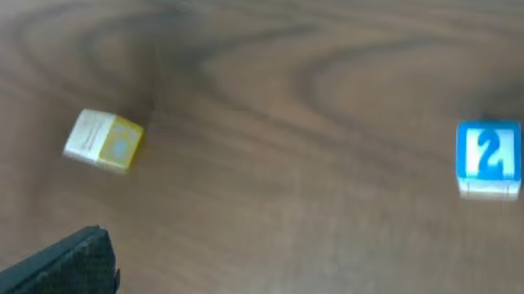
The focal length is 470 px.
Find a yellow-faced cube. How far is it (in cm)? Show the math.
Pixel: (104, 137)
Opposite edges: (72, 129), (135, 150)
Apparent size = sqrt((135 - 72)^2 + (150 - 129)^2) = 66 px
Real size ≈ 4.2 cm
Depth = focal length * real size / apparent size = 470 * 4.2 / 66 = 29.9 cm
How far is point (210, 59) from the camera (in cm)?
33.9
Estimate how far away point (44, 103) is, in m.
0.373
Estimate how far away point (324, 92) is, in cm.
30.0
